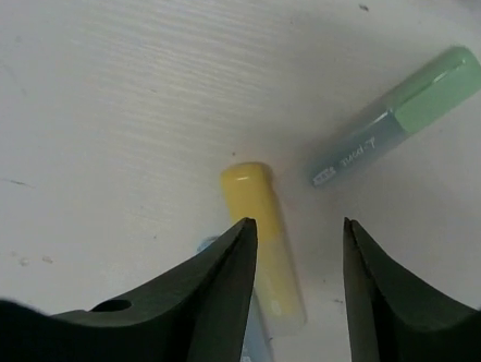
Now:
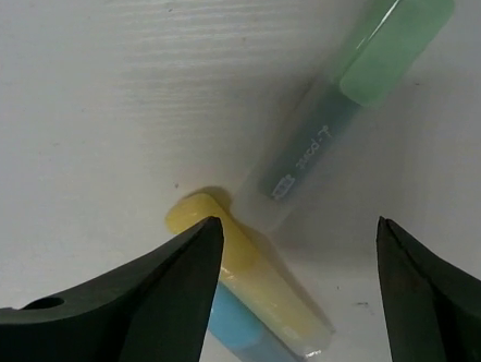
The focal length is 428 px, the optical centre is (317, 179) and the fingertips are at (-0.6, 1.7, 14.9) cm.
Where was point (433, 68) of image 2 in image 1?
[454, 123]
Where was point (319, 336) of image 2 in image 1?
[294, 320]
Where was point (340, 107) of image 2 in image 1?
[388, 127]
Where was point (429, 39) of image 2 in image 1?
[463, 100]
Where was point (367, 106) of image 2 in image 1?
[408, 132]
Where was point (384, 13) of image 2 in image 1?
[440, 73]
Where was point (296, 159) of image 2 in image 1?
[342, 157]
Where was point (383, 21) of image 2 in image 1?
[438, 77]
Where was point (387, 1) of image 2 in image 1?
[444, 65]
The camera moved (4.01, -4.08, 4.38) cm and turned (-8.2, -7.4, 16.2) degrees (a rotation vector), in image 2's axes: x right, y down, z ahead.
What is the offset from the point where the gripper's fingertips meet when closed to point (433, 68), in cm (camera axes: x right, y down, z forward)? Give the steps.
In image 1: (454, 123)
Lens distortion: small
Corrected for the turn = (454, 123) rotated by (8.2, 7.4, -16.2) degrees = (491, 7)
Shift in y = 7 − 68 = -61 px
Pixels from centre = 7 − 179 = -172 px
Depth = (focal length × move down − pixels from centre × move ahead) / shift = (428 × (-4.08) − (-172) × 4.38) / (-61) = (-1746.24 − (-753.36)) / (-61) = -992.88 / (-61) = 16.3 cm
Right of the camera = (x − centre x) × depth / focal length = (433 − 317) × 16.3 / 428 = 4.4 cm
Down from the camera = (y − centre y) × depth / focal length = (68 − 179) × 16.3 / 428 = -4.2 cm
From the fingertips = (right, down, depth) − fingertips = (4.4, -4.2, 16.3) − (-0.6, 1.7, 14.9) = (5.0, -5.9, 1.4) cm
Would the fingertips close on that exact spot? no
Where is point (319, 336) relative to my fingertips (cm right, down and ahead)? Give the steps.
In image 1: (294, 320)
Lens distortion: small
Corrected for the turn = (294, 320) rotated by (8.2, 7.4, -16.2) degrees = (379, 249)
Shift in y = 249 − 336 = -87 px
Pixels from centre = 249 − 179 = 70 px
Depth = (focal length × move down − pixels from centre × move ahead) / shift = (428 × (-4.08) − 70 × 4.38) / (-87) = (-1746.24 − 306.6) / (-87) = -2052.84 / (-87) = 23.6 cm
Right of the camera = (x − centre x) × depth / focal length = (319 − 317) × 23.6 / 428 = 0.1 cm
Down from the camera = (y − centre y) × depth / focal length = (336 − 179) × 23.6 / 428 = 8.7 cm
From the fingertips = (right, down, depth) − fingertips = (0.1, 8.7, 23.6) − (-0.6, 1.7, 14.9) = (0.7, 7.0, 8.7) cm
Would the fingertips close on that exact spot? no
